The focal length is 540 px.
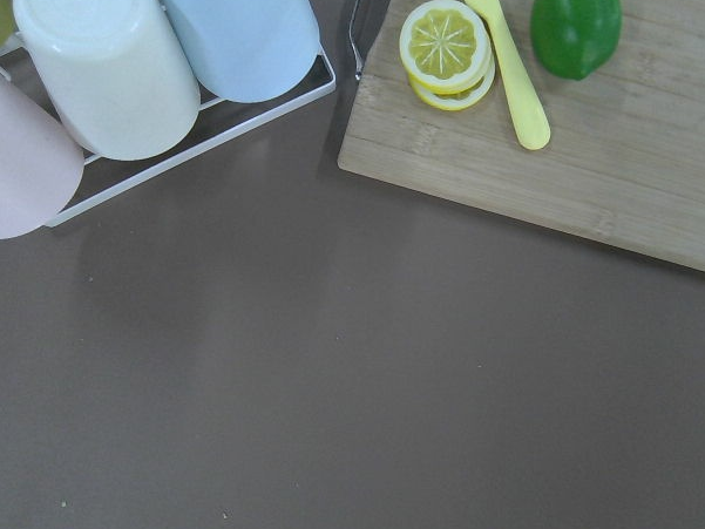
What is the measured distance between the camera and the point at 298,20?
27.8 cm

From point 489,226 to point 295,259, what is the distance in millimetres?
138

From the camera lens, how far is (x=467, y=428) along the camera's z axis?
0.372m

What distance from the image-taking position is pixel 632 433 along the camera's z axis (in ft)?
1.220

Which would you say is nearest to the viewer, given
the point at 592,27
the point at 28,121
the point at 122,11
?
the point at 122,11

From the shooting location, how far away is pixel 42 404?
37.4 cm

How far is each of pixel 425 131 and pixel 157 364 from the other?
0.797 ft

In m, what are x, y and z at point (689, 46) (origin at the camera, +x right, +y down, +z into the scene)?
(0.233, -0.151, 0.374)

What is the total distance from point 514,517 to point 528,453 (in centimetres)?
4.4

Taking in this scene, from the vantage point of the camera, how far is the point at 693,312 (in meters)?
0.378

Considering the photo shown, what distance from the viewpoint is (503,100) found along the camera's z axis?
37.1cm

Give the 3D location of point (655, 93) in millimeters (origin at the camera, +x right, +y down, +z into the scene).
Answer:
(208, -118, 372)

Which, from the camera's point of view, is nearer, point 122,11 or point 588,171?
point 122,11

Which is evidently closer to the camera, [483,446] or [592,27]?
[592,27]

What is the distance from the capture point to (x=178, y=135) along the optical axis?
0.301m

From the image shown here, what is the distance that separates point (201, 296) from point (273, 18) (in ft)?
0.636

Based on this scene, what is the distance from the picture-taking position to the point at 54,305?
1.242ft

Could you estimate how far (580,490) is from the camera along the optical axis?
0.369 metres

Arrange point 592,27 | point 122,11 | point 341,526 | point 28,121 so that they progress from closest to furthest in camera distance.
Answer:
point 122,11 → point 28,121 → point 592,27 → point 341,526

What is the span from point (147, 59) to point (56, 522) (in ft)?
1.029

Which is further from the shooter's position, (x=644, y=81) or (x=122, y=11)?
(x=644, y=81)

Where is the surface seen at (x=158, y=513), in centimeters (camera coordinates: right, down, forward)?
(-13.1, 16.9, 36.9)

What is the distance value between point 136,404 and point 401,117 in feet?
0.876
